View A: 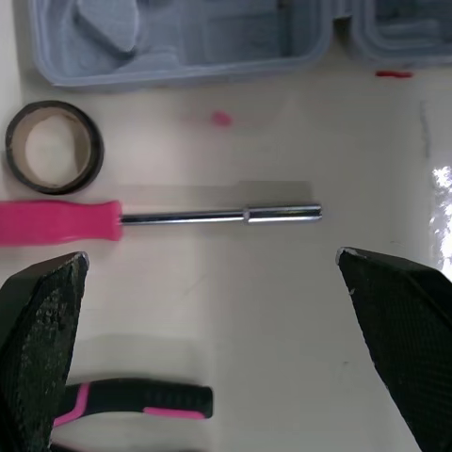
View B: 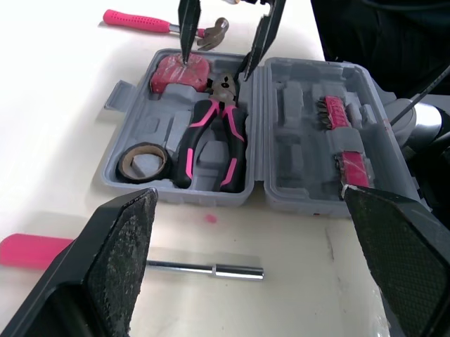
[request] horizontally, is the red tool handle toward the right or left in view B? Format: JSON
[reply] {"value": "left"}
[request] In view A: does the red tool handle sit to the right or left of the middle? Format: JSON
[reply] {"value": "left"}
